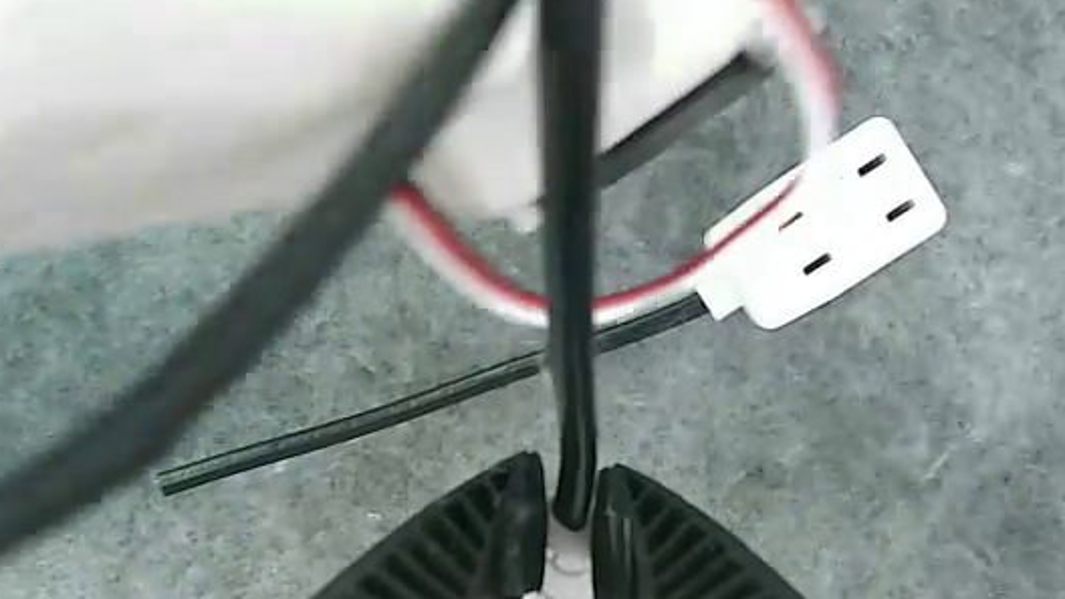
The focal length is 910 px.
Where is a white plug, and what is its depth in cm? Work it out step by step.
Position in the image: (866, 204)
Edge pixels: (707, 303), (918, 166)
Span in pixels = √((918 − 707)² + (303 − 166)²) = 252 px
Physical span ≈ 5.7 cm
Distance = focal length × physical span ÷ span in pixels = 910 × 5.7 ÷ 252 = 20.6 cm
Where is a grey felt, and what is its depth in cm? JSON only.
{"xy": [995, 456], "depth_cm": 22.9}
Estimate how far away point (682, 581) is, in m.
0.107
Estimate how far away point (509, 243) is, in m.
0.220
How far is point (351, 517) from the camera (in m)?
0.220
